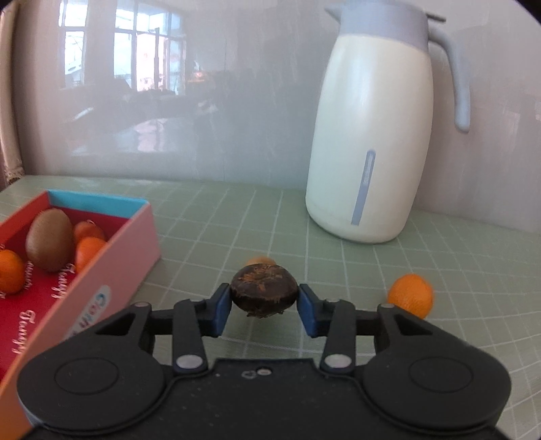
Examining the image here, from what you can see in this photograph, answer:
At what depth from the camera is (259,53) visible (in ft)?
0.923

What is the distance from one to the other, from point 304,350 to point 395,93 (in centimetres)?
22.0

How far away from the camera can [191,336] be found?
69mm

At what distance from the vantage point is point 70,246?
188mm

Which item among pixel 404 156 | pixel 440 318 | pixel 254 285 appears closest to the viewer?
pixel 254 285

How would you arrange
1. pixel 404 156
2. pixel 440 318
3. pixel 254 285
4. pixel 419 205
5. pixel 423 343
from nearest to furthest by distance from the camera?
pixel 423 343 < pixel 254 285 < pixel 440 318 < pixel 404 156 < pixel 419 205

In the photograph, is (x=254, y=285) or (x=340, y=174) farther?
(x=340, y=174)

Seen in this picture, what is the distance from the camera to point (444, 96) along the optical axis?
25.4cm

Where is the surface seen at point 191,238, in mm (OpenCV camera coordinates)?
(-76, 8, 250)

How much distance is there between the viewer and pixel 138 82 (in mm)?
321

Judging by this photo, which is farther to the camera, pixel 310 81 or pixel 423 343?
pixel 310 81

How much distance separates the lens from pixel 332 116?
0.710ft

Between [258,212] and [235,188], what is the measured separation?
0.075 m

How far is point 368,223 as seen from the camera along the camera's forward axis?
23.7cm

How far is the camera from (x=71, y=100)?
34.5cm

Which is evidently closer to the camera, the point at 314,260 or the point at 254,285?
the point at 254,285

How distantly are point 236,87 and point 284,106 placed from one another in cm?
7.4

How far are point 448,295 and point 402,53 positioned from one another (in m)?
0.230

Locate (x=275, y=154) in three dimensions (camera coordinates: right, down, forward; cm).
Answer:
(1.4, -11.1, 35.6)

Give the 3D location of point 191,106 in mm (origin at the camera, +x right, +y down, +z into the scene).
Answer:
(-112, -187, 335)

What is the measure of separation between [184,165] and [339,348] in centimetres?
38.7

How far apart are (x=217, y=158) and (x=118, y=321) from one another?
0.334 meters

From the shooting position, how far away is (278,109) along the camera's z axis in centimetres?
32.0
